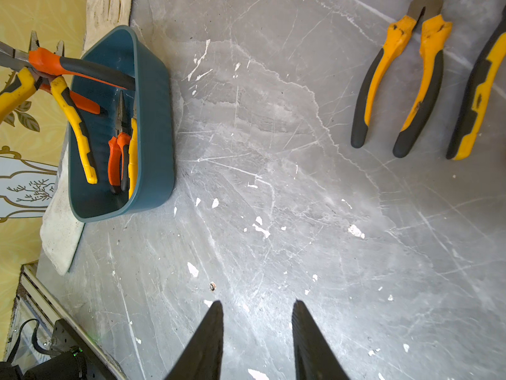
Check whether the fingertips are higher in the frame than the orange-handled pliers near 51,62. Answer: no
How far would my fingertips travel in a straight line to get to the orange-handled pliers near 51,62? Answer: 30.5cm
